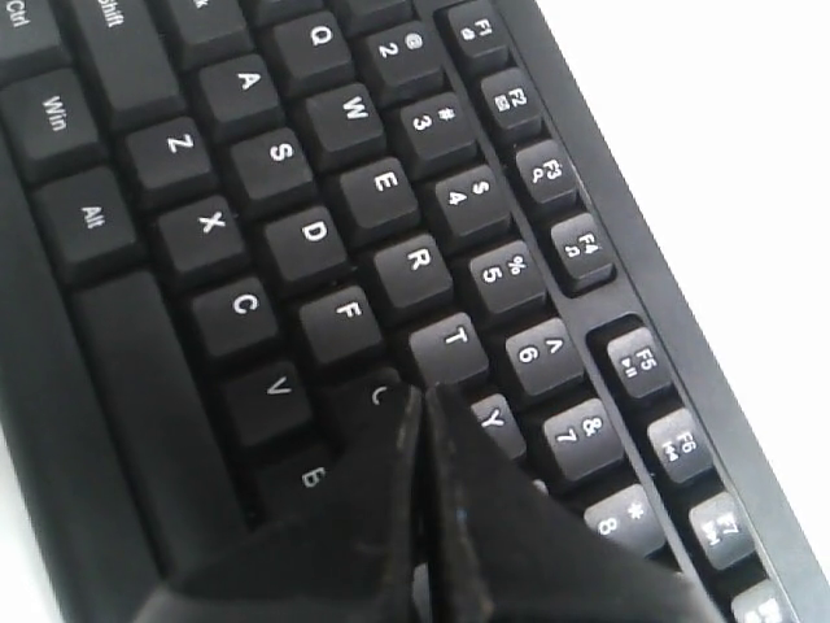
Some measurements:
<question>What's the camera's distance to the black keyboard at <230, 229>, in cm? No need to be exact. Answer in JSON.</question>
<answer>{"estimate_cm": 13}</answer>
